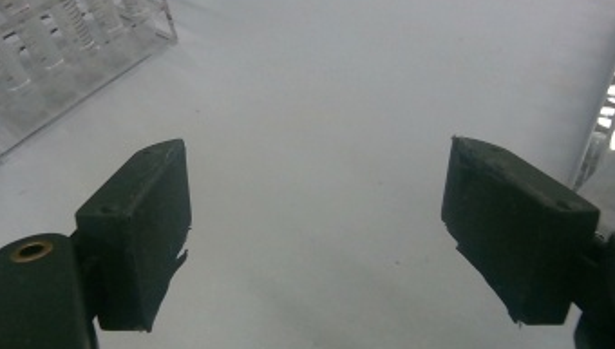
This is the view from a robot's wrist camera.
Along the viewing direction, how far away is the spot at [449, 107] (inches)? -> About 9.8 inches from the camera.
Camera-to-spot at [134, 178] range (inches)? -> Around 3.1 inches.
camera to the spot at [489, 163] longer than camera to the spot at [319, 259]? Reply YES or NO. -> NO
Along the camera's depth axis, how much farther is the spot at [469, 330] than the spot at [567, 281] (inches)? -> By about 3.7 inches.
Please report the distance between the lens and the spot at [509, 235]. In inches, please. -> The camera is 3.2 inches from the spot at [509, 235].
How far from the spot at [449, 107] is the spot at [489, 163] (inches)? -> About 6.9 inches.
